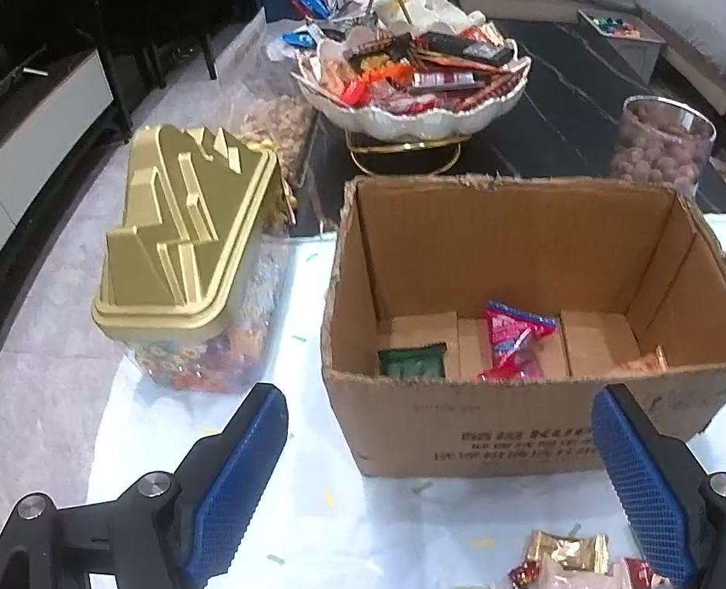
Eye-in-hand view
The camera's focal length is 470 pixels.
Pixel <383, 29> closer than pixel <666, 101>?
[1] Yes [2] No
[2]
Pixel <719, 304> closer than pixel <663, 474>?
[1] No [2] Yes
[1]
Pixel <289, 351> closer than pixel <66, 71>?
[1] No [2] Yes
[2]
